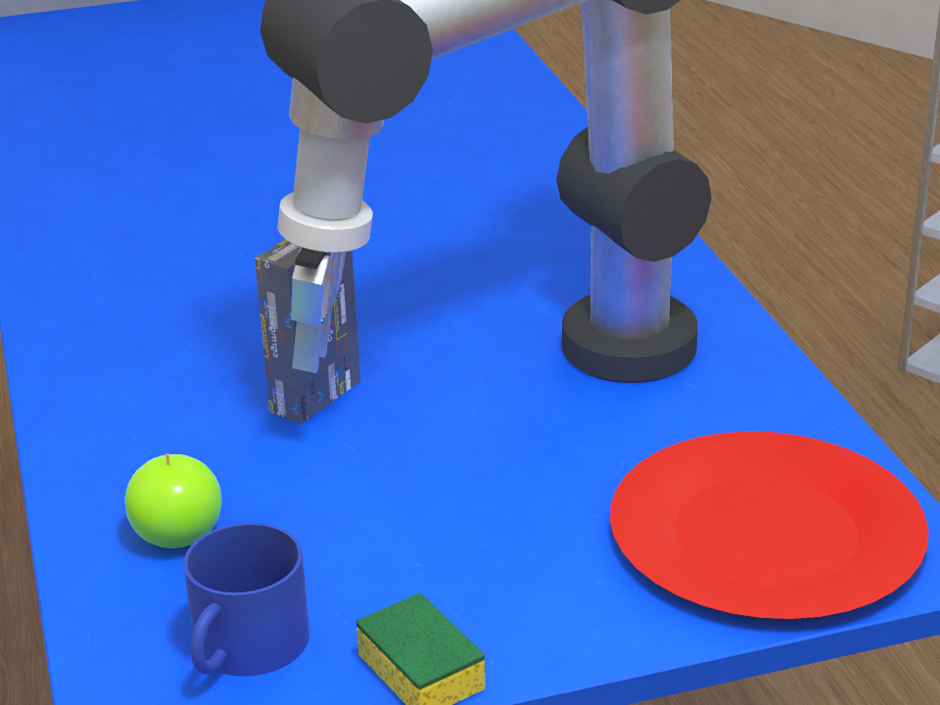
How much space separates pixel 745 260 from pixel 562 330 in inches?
73.34

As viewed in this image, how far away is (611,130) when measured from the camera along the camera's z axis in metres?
1.637

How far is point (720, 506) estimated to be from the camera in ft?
5.119

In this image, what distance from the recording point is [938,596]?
1.454 meters

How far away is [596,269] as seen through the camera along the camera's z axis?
173.1 centimetres

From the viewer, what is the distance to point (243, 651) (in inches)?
54.29

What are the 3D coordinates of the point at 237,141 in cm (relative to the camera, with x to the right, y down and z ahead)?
(-29.1, -26.4, 225.6)

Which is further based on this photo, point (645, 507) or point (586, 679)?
point (645, 507)

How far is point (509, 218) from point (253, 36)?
69.1 centimetres

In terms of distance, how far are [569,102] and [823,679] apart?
34.70 inches

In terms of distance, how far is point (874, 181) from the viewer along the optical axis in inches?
152.56

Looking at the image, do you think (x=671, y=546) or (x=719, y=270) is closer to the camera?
(x=671, y=546)

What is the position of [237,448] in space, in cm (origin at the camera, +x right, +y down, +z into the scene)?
(-21.5, 8.9, 166.3)

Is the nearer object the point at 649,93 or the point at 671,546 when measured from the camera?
the point at 671,546

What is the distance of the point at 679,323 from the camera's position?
5.810 feet

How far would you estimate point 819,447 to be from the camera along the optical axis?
1.614 metres

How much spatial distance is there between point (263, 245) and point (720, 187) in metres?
2.023
